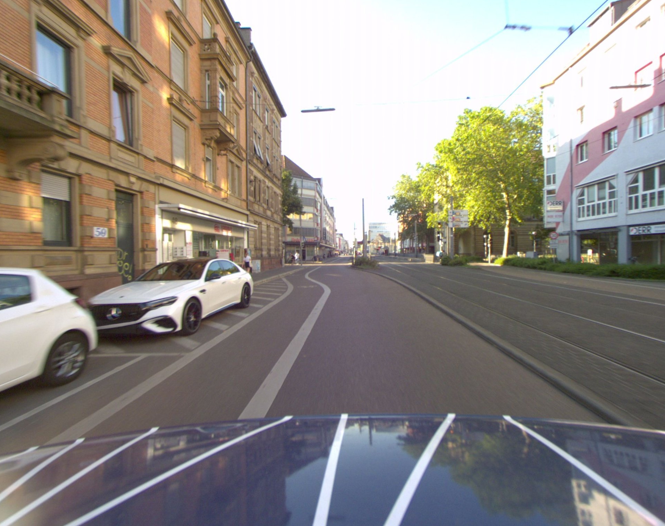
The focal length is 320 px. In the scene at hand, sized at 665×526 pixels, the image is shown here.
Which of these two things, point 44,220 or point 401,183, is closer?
point 44,220

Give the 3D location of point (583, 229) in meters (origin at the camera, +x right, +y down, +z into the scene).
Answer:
(18.55, -2.48, 22.45)

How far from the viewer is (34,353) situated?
367 cm

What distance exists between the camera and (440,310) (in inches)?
320

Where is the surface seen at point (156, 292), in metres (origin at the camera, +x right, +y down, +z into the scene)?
(-3.47, 0.57, 6.43)

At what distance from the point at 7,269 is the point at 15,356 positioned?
5.76m

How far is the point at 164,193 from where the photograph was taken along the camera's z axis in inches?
527

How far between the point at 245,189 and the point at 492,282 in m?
17.4

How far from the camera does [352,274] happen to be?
22289 mm

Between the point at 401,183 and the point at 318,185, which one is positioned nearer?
the point at 318,185

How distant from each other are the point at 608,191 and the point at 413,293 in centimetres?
1871

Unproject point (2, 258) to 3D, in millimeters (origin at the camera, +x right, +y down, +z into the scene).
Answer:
(-7357, -113, 7381)

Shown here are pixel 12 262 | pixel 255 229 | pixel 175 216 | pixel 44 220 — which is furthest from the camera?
pixel 255 229

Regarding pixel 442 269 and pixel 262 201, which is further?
pixel 262 201

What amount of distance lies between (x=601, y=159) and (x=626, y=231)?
5.32 metres

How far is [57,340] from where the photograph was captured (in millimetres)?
3940

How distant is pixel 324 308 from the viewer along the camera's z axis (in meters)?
9.45

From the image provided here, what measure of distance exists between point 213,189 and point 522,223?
137 feet

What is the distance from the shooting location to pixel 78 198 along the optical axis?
30.7 ft

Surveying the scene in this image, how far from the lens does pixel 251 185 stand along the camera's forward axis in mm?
24468

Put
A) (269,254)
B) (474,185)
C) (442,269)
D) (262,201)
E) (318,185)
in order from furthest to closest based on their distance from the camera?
(318,185) → (474,185) → (269,254) → (262,201) → (442,269)

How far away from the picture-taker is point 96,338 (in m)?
5.22

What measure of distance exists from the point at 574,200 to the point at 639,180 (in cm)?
523
